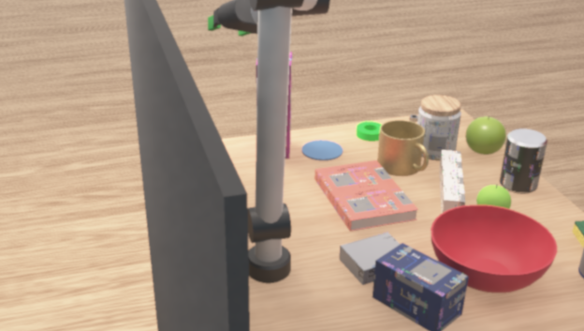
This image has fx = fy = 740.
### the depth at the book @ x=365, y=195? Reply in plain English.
The distance between the lens and the book @ x=365, y=195 is 141 cm.

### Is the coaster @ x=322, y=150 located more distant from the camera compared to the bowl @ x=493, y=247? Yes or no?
yes

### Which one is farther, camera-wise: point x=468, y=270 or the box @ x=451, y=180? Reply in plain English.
Ranking point x=468, y=270 and the box @ x=451, y=180 by depth, the farther comes out as the box @ x=451, y=180.

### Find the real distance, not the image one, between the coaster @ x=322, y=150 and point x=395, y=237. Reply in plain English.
The distance separating the coaster @ x=322, y=150 and point x=395, y=237 is roughly 34 cm.

